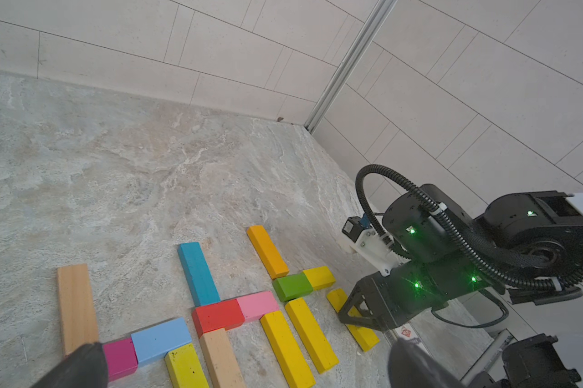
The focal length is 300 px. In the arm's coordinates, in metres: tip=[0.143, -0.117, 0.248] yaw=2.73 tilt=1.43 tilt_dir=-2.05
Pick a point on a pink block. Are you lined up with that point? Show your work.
Pink block: at (257, 304)
Spot straight below the gripper: below the picture
Gap right in the picture ≈ 0.125 m
Gap up in the picture ≈ 0.193 m
Picture right, in the arm's axes = (cos(yaw), sin(yaw)) = (cos(2.73), sin(2.73)) = (-0.916, 0.400)
Picture up, in the arm's axes = (-sin(yaw), cos(yaw)) = (-0.400, -0.916)
Move = gap right × picture right + gap up × picture up = 0.125 × (-0.916, 0.400) + 0.193 × (-0.400, -0.916) = (-0.192, -0.127) m
Goal = tip + move = (0.143, -0.117) + (-0.192, -0.127) = (-0.049, -0.244) m
Distance to move = √((-0.192)² + (-0.127)²) = 0.230 m
Lined up (within 0.02 m)? 0.230 ≥ 0.02, so no
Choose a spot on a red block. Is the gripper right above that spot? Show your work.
Red block: at (217, 315)
Spot straight below the gripper: below the picture
Gap right in the picture ≈ 0.070 m
Gap up in the picture ≈ 0.162 m
Picture right, in the arm's axes = (cos(yaw), sin(yaw)) = (cos(2.73), sin(2.73)) = (-0.916, 0.400)
Picture up, in the arm's axes = (-sin(yaw), cos(yaw)) = (-0.400, -0.916)
Move = gap right × picture right + gap up × picture up = 0.070 × (-0.916, 0.400) + 0.162 × (-0.400, -0.916) = (-0.129, -0.120) m
Goal = tip + move = (0.143, -0.117) + (-0.129, -0.120) = (0.014, -0.237) m
Distance to move = √((-0.129)² + (-0.120)²) = 0.176 m
Lined up (within 0.02 m)? 0.176 ≥ 0.02, so no
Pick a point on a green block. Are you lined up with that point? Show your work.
Green block: at (293, 287)
Spot straight below the gripper: below the picture
Gap right in the picture ≈ 0.186 m
Gap up in the picture ≈ 0.235 m
Picture right, in the arm's axes = (cos(yaw), sin(yaw)) = (cos(2.73), sin(2.73)) = (-0.916, 0.400)
Picture up, in the arm's axes = (-sin(yaw), cos(yaw)) = (-0.400, -0.916)
Move = gap right × picture right + gap up × picture up = 0.186 × (-0.916, 0.400) + 0.235 × (-0.400, -0.916) = (-0.264, -0.141) m
Goal = tip + move = (0.143, -0.117) + (-0.264, -0.141) = (-0.121, -0.258) m
Distance to move = √((-0.264)² + (-0.141)²) = 0.299 m
Lined up (within 0.02 m)? 0.299 ≥ 0.02, so no
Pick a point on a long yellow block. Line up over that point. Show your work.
Long yellow block: at (283, 344)
Spot straight below the gripper: below the picture
Gap right in the picture ≈ 0.163 m
Gap up in the picture ≈ 0.152 m
Picture right, in the arm's axes = (cos(yaw), sin(yaw)) = (cos(2.73), sin(2.73)) = (-0.916, 0.400)
Picture up, in the arm's axes = (-sin(yaw), cos(yaw)) = (-0.400, -0.916)
Move = gap right × picture right + gap up × picture up = 0.163 × (-0.916, 0.400) + 0.152 × (-0.400, -0.916) = (-0.210, -0.074) m
Goal = tip + move = (0.143, -0.117) + (-0.210, -0.074) = (-0.067, -0.191) m
Distance to move = √((-0.210)² + (-0.074)²) = 0.223 m
Already lined up (within 0.02 m)? 0.223 ≥ 0.02, so no
